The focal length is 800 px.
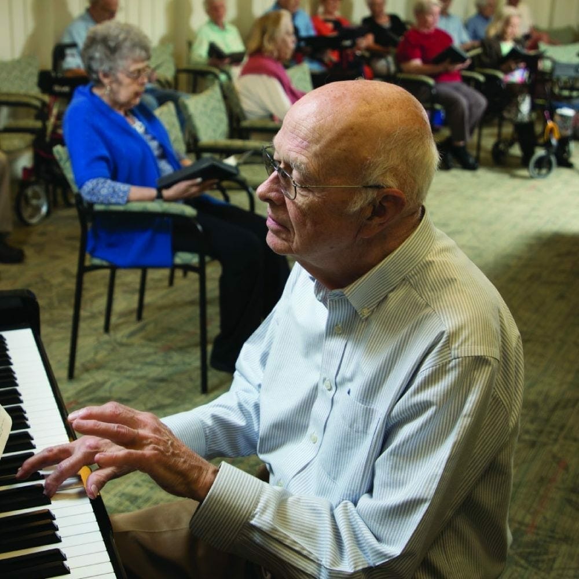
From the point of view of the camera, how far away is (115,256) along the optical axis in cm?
294

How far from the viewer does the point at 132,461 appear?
1122 mm

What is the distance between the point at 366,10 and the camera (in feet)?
30.9

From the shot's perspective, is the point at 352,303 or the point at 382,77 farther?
the point at 382,77

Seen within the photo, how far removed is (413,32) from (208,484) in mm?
6605

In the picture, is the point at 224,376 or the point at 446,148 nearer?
the point at 224,376

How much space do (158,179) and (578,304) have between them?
2.24 m

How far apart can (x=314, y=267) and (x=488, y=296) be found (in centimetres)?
28

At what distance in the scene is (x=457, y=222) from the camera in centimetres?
519

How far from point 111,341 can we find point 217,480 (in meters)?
2.24

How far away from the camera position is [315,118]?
1201 mm

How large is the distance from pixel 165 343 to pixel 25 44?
353 cm

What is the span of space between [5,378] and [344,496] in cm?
64

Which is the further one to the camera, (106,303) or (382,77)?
(382,77)

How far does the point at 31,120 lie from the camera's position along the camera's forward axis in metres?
5.09

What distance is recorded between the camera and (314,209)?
4.10 feet

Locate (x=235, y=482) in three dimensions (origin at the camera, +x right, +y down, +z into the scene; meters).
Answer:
(-0.08, 0.29, 1.19)

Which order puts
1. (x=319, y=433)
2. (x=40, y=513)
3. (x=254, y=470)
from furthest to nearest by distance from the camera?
1. (x=254, y=470)
2. (x=319, y=433)
3. (x=40, y=513)

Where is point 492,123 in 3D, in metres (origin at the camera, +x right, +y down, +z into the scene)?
(2.27, -1.86, 8.98)

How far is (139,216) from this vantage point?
113 inches

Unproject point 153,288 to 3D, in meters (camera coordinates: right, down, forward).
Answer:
(-0.66, -0.01, 3.91)

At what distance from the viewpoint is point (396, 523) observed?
1142mm

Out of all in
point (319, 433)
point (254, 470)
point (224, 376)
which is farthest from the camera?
point (224, 376)
